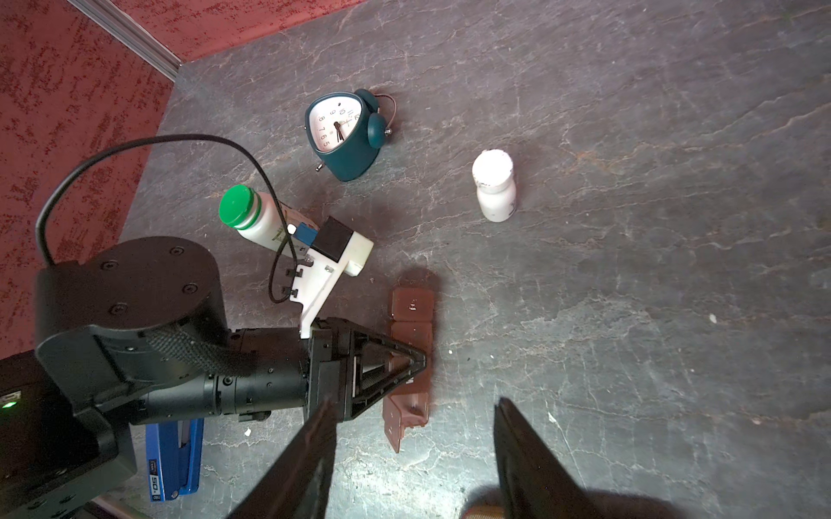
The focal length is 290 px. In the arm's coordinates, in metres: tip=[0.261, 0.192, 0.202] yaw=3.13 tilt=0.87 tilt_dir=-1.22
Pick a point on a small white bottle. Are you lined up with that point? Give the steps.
Small white bottle: pixel (491, 164)
Where the gripper would land if it went straight down: (488, 380)
Error right in the image: about 0.026 m
Error up in the image: about 0.155 m
Image right, in the arm's axes = (cos(yaw), sin(yaw)) = (cos(3.13), sin(3.13)) = (-1.000, 0.012)
Image up, in the arm's axes = (-sin(yaw), cos(yaw)) = (-0.012, -1.000)
Move = error right * image right + error up * image up = 0.026 * (-1.000, 0.012) + 0.155 * (-0.012, -1.000) = (-0.028, -0.155) m
Target = tip + move = (0.261, 0.192) + (-0.028, -0.155) = (0.233, 0.037) m
Distance to move = sqrt((-0.028)^2 + (-0.155)^2) = 0.158 m
Lined up (within 0.02 m)? 0.158 >= 0.02, so no
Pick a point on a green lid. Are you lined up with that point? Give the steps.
Green lid: pixel (238, 200)
Where the gripper would land if it went straight down: (488, 380)
Error right in the image: about -0.207 m
Error up in the image: about 0.153 m
Image right, in the arm's axes = (cos(yaw), sin(yaw)) = (cos(3.13), sin(3.13)) = (-1.000, 0.012)
Image up, in the arm's axes = (-sin(yaw), cos(yaw)) = (-0.012, -1.000)
Move = error right * image right + error up * image up = -0.207 * (-1.000, 0.012) + 0.153 * (-0.012, -1.000) = (0.205, -0.155) m
Target = tip + move = (0.261, 0.192) + (0.205, -0.155) = (0.466, 0.037) m
Distance to move = sqrt(0.205^2 + (-0.155)^2) = 0.257 m
Lined up (within 0.02 m)? 0.257 >= 0.02, so no
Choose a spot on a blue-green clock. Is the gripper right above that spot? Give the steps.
Blue-green clock: pixel (347, 130)
Where the gripper would land if it went straight down: (488, 380)
Error right in the image: about -0.130 m
Error up in the image: about 0.252 m
Image right, in the arm's axes = (cos(yaw), sin(yaw)) = (cos(3.13), sin(3.13)) = (-1.000, 0.012)
Image up, in the arm's axes = (-sin(yaw), cos(yaw)) = (-0.012, -1.000)
Move = error right * image right + error up * image up = -0.130 * (-1.000, 0.012) + 0.252 * (-0.012, -1.000) = (0.127, -0.254) m
Target = tip + move = (0.261, 0.192) + (0.127, -0.254) = (0.388, -0.062) m
Distance to move = sqrt(0.127^2 + (-0.254)^2) = 0.284 m
Lined up (within 0.02 m)? 0.284 >= 0.02, so no
